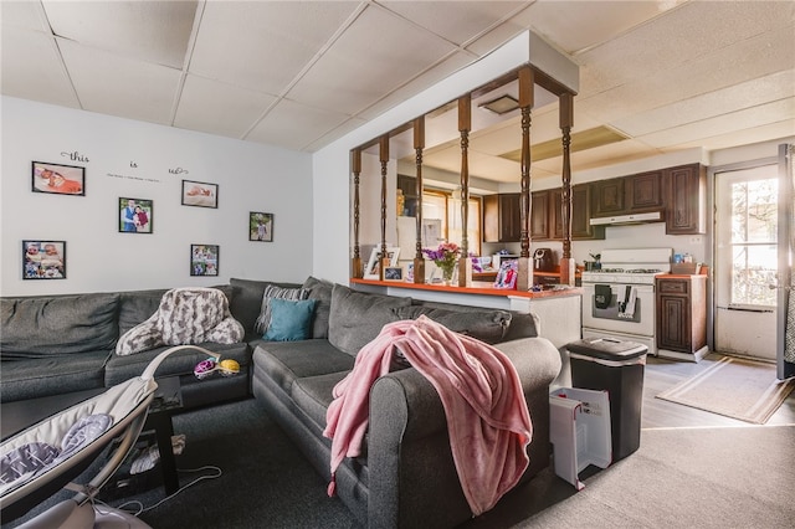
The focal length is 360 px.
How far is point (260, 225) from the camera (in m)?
4.215
